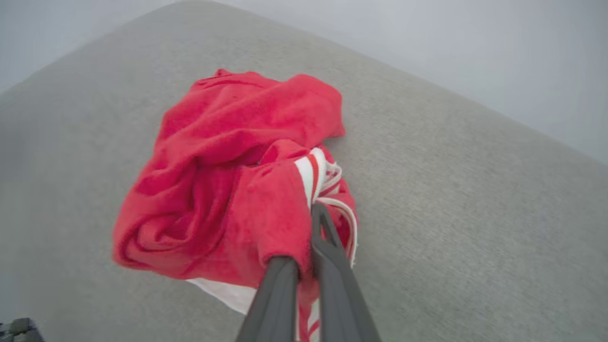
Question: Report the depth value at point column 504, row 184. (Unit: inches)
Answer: 8.8 inches

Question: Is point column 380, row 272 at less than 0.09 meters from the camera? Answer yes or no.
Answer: no

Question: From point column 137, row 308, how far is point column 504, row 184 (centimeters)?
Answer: 35.1 centimeters

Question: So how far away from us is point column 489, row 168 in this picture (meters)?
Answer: 0.234 meters

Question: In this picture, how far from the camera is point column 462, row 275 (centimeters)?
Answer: 17.9 centimeters

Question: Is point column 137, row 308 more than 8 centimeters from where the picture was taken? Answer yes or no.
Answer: yes

